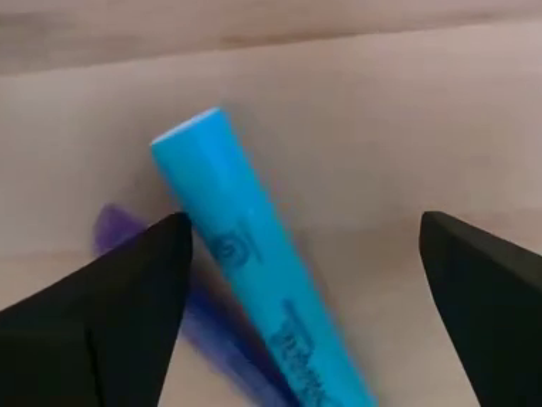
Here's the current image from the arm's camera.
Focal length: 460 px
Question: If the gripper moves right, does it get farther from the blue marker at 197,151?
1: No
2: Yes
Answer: 2

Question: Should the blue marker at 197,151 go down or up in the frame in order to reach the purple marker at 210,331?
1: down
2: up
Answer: 1

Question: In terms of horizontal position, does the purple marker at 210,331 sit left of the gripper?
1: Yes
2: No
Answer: 1

